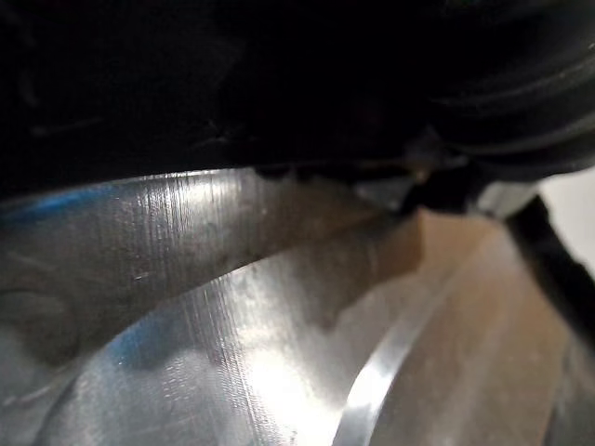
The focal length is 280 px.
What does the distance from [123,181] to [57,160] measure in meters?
0.011

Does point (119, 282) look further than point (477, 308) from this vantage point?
No

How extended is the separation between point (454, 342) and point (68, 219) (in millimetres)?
117

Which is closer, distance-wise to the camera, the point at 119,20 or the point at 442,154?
the point at 119,20

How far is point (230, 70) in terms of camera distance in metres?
0.058

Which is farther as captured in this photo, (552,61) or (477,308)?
(477,308)

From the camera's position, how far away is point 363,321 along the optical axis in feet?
0.279

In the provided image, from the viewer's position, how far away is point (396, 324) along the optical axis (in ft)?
0.294

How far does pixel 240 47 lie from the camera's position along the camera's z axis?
0.057 m

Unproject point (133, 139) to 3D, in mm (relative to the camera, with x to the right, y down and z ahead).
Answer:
(-35, -19, 58)

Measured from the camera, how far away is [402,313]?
0.092 metres

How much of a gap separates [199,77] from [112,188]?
2.9cm

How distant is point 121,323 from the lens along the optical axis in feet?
0.189

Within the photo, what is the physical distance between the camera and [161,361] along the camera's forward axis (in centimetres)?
5.9

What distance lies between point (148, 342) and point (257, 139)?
2.01 inches

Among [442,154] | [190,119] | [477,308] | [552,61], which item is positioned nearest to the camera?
[552,61]

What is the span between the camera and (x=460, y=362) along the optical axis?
0.341 ft

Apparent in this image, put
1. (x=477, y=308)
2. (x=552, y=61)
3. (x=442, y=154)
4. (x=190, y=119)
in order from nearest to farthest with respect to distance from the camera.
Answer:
1. (x=552, y=61)
2. (x=190, y=119)
3. (x=442, y=154)
4. (x=477, y=308)

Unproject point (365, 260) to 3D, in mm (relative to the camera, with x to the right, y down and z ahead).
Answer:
(19, 9, 90)

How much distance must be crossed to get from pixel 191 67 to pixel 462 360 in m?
0.123

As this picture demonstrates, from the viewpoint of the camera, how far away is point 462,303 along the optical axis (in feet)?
0.351

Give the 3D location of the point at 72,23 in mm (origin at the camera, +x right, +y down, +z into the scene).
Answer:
(-39, -35, 47)
